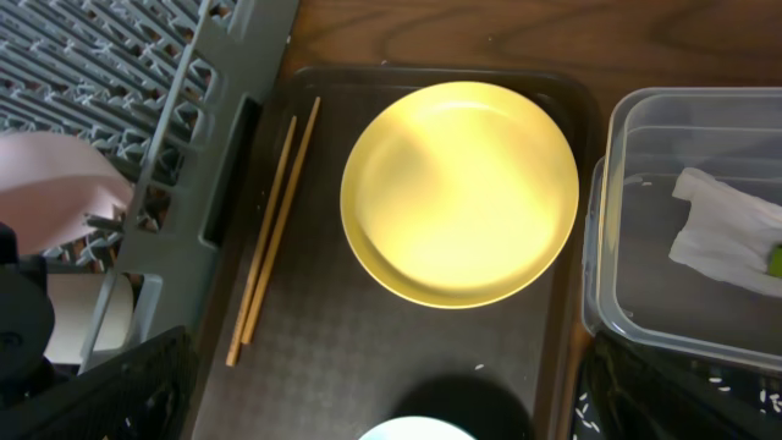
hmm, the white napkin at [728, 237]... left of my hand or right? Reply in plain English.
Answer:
For alignment with the white napkin at [728, 237], the direction of travel is right.
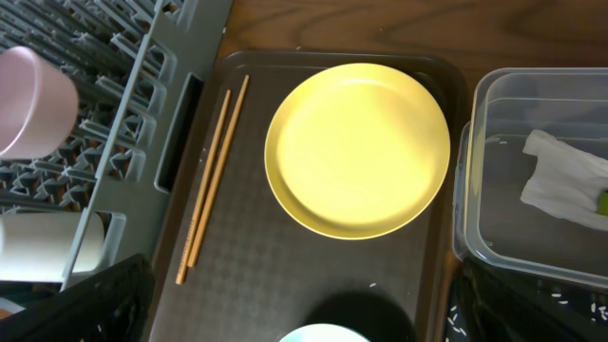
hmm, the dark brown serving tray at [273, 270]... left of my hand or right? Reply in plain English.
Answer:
For alignment with the dark brown serving tray at [273, 270], the direction of travel is left.
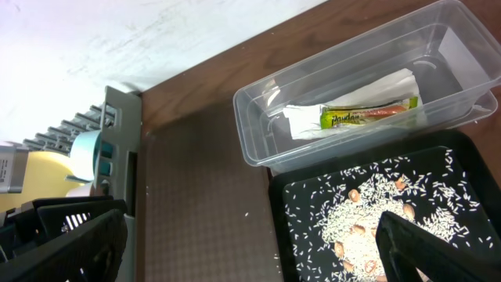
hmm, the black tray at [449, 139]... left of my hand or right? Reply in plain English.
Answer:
For alignment with the black tray at [449, 139], the direction of travel is right.
